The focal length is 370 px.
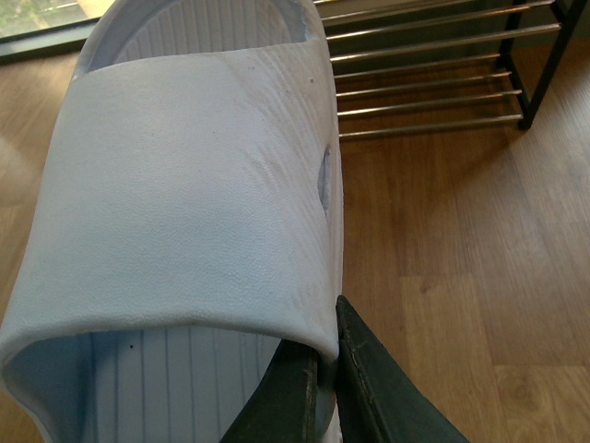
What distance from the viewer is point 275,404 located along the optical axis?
0.201ft

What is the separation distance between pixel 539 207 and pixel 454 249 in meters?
0.144

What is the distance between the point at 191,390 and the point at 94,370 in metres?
0.030

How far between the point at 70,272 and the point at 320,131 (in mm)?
67

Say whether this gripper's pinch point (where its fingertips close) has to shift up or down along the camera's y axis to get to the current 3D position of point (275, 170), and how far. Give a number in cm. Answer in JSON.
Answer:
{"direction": "up", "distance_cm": 3.5}

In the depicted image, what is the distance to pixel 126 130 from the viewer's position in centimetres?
8.3

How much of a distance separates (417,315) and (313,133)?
0.460 metres

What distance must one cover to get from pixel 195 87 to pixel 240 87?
0.41 inches

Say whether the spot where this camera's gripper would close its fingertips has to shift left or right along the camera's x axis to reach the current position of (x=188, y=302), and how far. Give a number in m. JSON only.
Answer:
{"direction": "left", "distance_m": 0.026}

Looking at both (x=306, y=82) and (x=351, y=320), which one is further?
(x=306, y=82)

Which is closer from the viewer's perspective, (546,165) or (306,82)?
(306,82)

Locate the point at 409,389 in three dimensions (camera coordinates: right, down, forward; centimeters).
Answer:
(2.1, 2.9, 6.6)

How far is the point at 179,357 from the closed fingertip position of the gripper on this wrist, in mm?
55

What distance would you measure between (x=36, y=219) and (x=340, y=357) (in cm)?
7.7

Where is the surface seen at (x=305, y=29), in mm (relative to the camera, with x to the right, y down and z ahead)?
(3, -62, 115)

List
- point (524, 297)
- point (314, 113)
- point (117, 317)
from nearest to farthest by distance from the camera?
1. point (117, 317)
2. point (314, 113)
3. point (524, 297)

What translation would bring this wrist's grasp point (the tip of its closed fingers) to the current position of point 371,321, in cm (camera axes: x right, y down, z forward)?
(9.7, 11.0, 40.8)

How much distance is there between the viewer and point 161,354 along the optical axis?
0.120m

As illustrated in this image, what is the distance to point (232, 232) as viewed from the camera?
0.232 feet

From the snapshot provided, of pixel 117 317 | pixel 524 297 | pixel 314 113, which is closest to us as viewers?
pixel 117 317

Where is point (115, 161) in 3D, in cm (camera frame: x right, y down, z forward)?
(-3.9, -1.4, 7.9)

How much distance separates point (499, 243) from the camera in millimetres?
524

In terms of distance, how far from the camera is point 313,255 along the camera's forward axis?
0.259ft

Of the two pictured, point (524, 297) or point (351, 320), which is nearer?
point (351, 320)

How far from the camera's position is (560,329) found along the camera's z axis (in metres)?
0.457

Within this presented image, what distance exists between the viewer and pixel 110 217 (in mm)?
72

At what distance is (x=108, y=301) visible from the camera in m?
0.064
